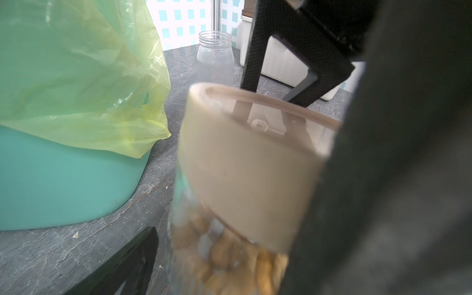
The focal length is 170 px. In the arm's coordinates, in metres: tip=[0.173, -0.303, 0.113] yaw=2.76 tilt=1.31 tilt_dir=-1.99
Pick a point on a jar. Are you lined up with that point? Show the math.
Jar: at (215, 57)
Where the gripper would land if lowered straight down: (226, 279)
Offset right in the image ≈ -0.041 m
Offset up in the image ≈ 0.284 m
Image right, in the arm's axes = (cos(yaw), sin(yaw)) = (cos(2.76), sin(2.76)) = (-0.928, 0.372)
Image up, in the arm's axes = (-sin(yaw), cos(yaw)) = (-0.372, -0.928)
Move = offset right × image right + offset up × image up = -0.041 × (-0.928, 0.372) + 0.284 × (-0.372, -0.928) = (-0.068, -0.279) m
Target = tip + move = (0.173, -0.303) + (-0.068, -0.279) = (0.105, -0.582) m
Distance to move = √((-0.068)² + (-0.279)²) = 0.287 m
Lined up (within 0.02 m)? 0.287 ≥ 0.02, so no
